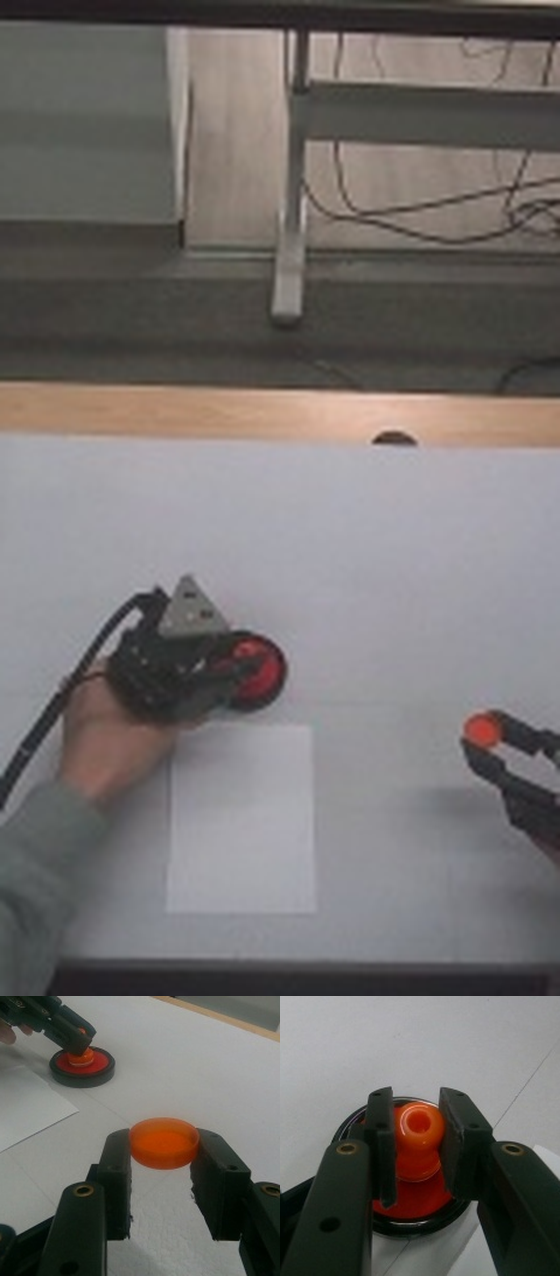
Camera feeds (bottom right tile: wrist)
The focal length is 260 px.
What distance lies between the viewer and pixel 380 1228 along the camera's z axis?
0.332ft

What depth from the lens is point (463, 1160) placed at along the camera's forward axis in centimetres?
7.9

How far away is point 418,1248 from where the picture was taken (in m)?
0.11

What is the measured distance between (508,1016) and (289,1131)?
172 mm

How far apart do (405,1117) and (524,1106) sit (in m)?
0.09

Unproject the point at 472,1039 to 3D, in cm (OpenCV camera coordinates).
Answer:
(3.5, -6.5, 18.0)

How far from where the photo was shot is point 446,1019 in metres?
0.19

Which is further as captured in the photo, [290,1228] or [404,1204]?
[404,1204]

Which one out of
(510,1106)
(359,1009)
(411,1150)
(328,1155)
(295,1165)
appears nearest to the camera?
(328,1155)

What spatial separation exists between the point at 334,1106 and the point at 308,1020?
0.257ft

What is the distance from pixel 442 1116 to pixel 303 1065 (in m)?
0.10

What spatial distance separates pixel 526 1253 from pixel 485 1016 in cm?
18.2

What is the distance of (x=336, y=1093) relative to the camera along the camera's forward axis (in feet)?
0.48

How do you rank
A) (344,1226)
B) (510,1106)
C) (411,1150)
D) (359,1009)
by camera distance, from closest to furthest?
(344,1226) < (411,1150) < (510,1106) < (359,1009)

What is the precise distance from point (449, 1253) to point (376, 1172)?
2.27 inches

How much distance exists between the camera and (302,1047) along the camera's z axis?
162 mm

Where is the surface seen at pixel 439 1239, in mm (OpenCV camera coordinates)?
(8, 45, 113)

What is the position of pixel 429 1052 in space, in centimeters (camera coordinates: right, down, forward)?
(0.6, -5.4, 17.0)

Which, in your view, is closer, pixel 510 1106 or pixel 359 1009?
pixel 510 1106

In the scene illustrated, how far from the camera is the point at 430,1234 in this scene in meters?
0.11

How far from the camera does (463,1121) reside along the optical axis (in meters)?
0.08

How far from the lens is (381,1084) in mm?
153

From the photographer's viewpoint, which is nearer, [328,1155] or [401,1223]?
[328,1155]
